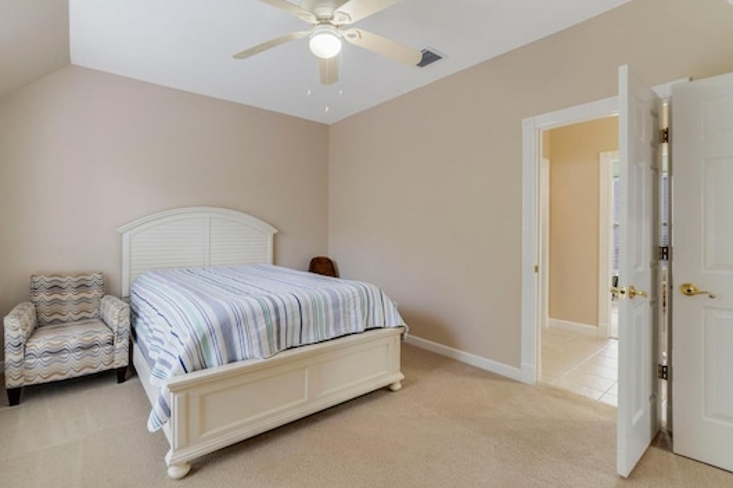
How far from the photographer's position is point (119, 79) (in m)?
3.50

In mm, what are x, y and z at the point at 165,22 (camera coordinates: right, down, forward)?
(-1482, -1626, 2600)

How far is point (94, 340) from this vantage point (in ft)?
8.79

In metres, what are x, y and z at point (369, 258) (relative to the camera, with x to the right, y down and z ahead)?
(0.02, 0.18, 4.61)

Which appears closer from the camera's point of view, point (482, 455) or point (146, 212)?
point (482, 455)

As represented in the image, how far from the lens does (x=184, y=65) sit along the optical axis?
3.31 meters

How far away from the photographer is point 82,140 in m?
3.33

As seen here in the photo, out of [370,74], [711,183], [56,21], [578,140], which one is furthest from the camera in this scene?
[578,140]

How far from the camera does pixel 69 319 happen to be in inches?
120

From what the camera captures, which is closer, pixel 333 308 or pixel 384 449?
pixel 384 449

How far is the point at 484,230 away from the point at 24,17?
3695mm

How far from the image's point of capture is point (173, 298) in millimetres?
2491

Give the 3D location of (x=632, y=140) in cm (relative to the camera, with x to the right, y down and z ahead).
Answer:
(132, -52, 192)

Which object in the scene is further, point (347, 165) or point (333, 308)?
point (347, 165)

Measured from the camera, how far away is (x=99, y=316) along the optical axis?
3164 millimetres

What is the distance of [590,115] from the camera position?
8.84 feet

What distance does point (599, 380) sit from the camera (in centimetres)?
319

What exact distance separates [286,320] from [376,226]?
2394 mm

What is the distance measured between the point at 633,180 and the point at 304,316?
1974 millimetres

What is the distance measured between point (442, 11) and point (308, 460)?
9.71ft

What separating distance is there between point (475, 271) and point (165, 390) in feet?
8.64

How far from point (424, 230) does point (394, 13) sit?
204cm

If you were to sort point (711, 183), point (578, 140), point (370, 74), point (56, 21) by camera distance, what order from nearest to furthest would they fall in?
point (711, 183)
point (56, 21)
point (370, 74)
point (578, 140)
